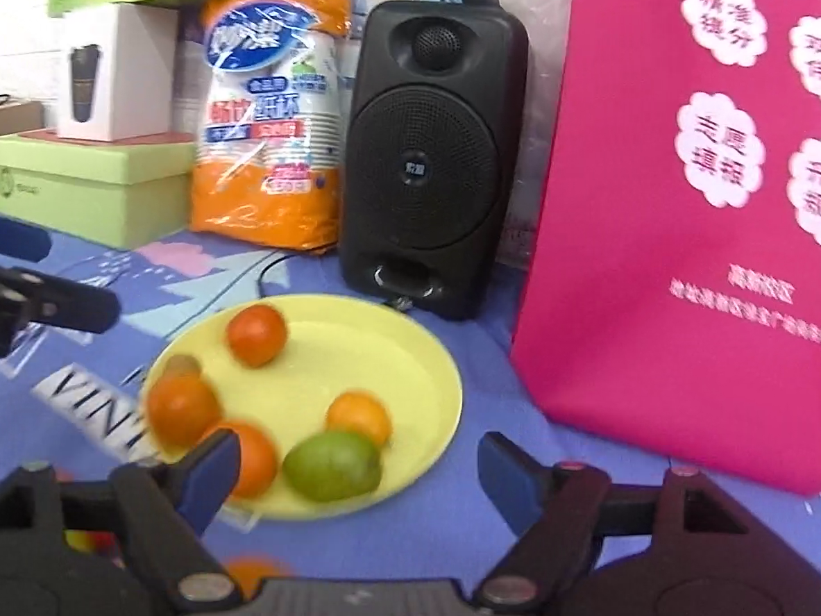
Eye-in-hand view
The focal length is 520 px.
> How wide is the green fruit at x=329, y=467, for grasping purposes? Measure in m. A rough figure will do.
Around 0.03m, I'd say.
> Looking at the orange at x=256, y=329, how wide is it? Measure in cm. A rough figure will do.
Around 4cm across.
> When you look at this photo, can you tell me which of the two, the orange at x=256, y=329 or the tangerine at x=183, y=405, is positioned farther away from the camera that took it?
Looks like the orange.
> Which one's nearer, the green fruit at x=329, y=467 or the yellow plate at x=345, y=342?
The green fruit is closest.
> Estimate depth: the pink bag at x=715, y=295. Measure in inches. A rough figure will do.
Estimated at 10in.
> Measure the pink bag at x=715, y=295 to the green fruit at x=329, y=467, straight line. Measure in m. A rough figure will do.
The distance is about 0.24m.
